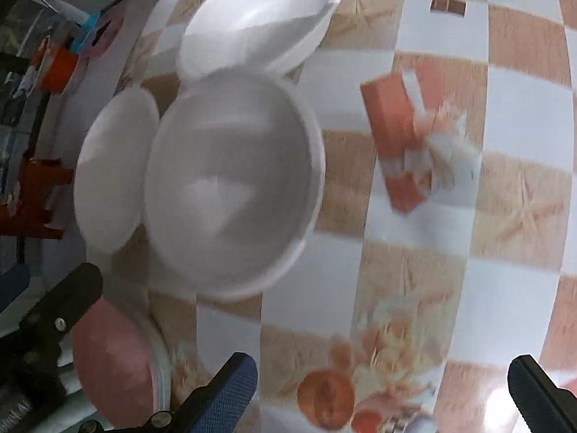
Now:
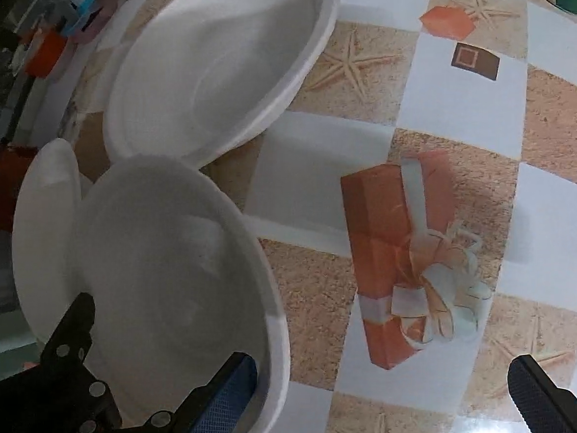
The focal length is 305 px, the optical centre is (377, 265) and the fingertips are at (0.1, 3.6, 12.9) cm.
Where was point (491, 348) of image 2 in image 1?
[488, 196]
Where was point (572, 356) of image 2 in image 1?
[562, 207]
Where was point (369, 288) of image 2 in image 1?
[386, 152]
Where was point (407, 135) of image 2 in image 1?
[404, 55]
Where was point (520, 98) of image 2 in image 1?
[484, 25]
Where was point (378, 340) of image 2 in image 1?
[396, 191]
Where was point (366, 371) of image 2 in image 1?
[388, 217]
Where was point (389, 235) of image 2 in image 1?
[398, 117]
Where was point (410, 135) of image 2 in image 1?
[406, 55]
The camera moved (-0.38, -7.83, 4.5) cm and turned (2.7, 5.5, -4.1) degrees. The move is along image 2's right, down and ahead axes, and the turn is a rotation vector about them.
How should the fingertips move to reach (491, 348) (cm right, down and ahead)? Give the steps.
In image 1: (488, 196)
Lens distortion: too large to triangulate
Depth ~ 15.1 cm
Right of the camera ~ 6.1 cm
Down from the camera ~ 4.4 cm
From the fingertips = (right, down, depth) - fingertips = (6.1, 4.4, 15.1) - (0.1, 3.6, 12.9) = (6.0, 0.8, 2.2) cm
Between the fingers? no
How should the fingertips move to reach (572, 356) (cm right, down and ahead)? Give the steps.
In image 1: (562, 207)
Lens distortion: too large to triangulate
Depth ~ 14.5 cm
Right of the camera ~ 11.4 cm
Down from the camera ~ 5.3 cm
From the fingertips = (right, down, depth) - fingertips = (11.4, 5.3, 14.5) - (0.1, 3.6, 12.9) = (11.3, 1.7, 1.6) cm
Between the fingers? no
